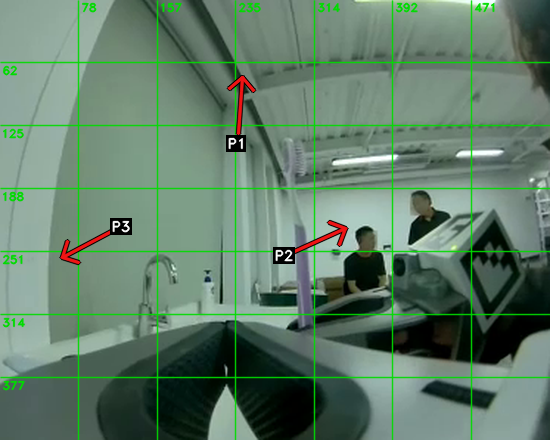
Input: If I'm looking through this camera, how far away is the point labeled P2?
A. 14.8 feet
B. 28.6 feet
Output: A
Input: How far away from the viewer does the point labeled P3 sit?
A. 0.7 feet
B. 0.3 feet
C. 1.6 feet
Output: C
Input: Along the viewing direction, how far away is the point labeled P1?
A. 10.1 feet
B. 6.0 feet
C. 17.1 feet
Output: B
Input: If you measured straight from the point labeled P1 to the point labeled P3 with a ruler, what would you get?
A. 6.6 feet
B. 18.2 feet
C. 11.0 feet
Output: A
